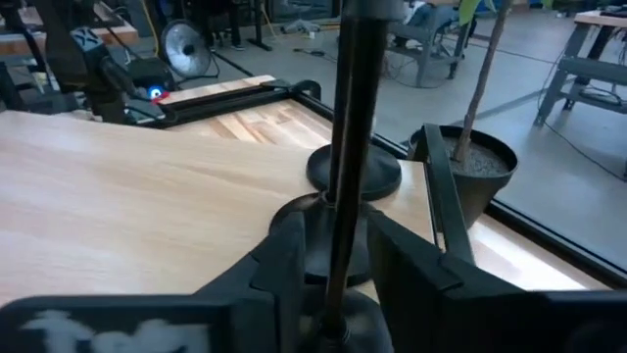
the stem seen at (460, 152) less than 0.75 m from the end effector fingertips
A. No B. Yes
B

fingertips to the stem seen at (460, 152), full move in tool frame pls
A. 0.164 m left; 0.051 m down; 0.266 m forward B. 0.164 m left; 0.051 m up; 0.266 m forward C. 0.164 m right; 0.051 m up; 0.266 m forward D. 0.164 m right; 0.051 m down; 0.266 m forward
D

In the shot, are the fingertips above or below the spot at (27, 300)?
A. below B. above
B

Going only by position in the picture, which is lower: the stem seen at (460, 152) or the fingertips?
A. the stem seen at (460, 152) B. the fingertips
B

